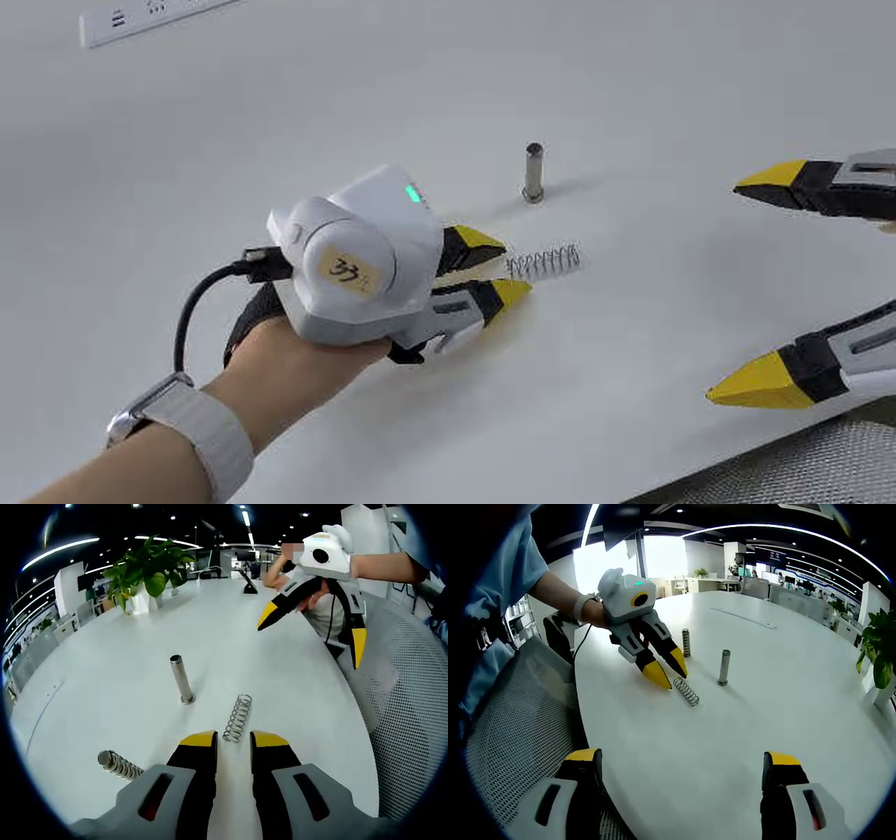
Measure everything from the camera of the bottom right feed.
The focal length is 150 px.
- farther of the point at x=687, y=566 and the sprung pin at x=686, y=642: the point at x=687, y=566
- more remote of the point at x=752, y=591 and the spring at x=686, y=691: the point at x=752, y=591
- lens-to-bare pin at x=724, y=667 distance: 21.3 centimetres
